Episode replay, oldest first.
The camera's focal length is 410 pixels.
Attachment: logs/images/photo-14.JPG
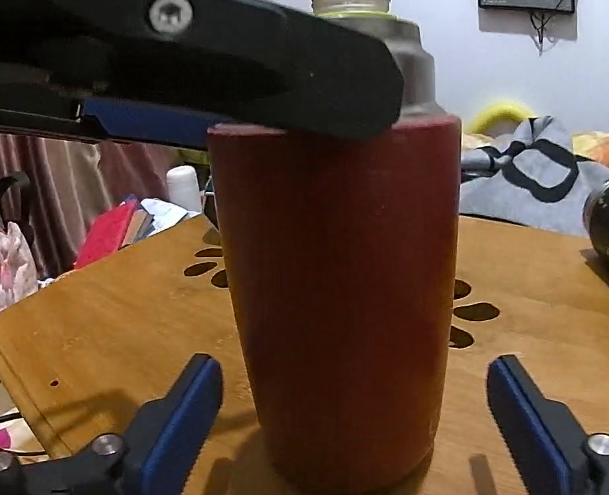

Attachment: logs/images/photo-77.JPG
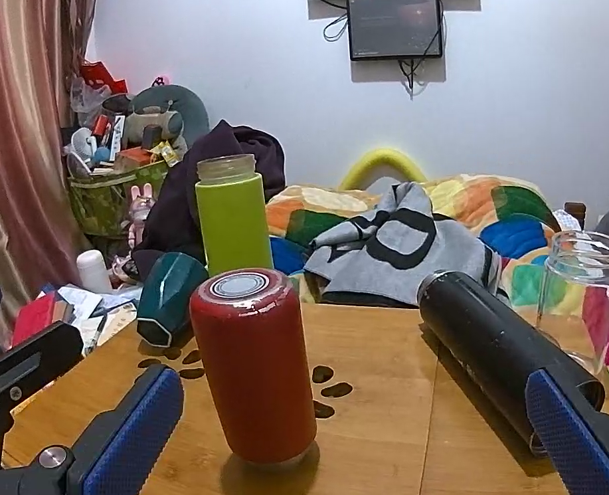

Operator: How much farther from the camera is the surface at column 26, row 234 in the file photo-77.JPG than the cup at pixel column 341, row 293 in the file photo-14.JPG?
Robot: 150.7 cm
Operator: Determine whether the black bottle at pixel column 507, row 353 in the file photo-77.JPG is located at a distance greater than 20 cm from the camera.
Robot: yep
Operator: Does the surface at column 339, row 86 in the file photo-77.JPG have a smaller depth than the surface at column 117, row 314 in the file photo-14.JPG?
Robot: nope
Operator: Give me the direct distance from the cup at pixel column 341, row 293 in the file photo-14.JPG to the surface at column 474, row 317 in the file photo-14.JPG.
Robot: roughly 14.4 cm
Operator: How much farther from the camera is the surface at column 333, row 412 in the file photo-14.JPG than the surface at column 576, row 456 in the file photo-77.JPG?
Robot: 2.8 cm
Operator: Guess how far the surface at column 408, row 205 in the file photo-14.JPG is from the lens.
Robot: roughly 7.9 cm
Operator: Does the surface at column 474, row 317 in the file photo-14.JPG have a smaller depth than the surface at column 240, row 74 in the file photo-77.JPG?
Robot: yep
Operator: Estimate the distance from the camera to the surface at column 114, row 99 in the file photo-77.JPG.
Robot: roughly 196.7 cm
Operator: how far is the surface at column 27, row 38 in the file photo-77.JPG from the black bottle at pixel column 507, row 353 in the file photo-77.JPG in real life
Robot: roughly 231.8 cm
